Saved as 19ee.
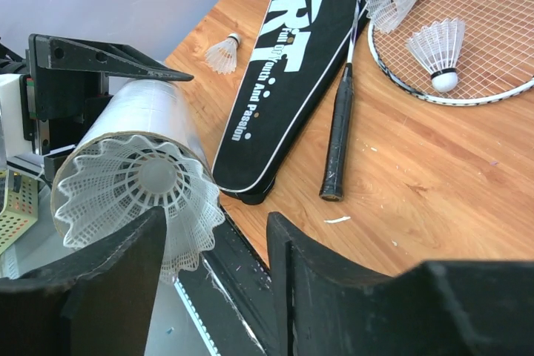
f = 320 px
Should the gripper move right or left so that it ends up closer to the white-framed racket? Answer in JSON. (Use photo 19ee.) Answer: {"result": "right"}
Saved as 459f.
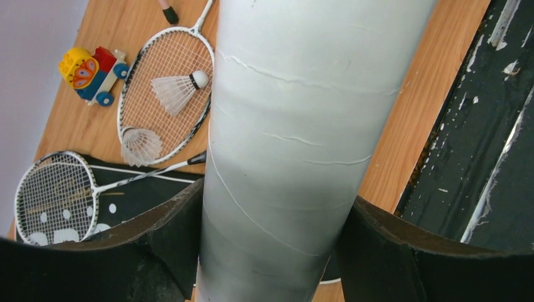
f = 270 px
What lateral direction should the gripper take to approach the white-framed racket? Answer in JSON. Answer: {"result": "left"}
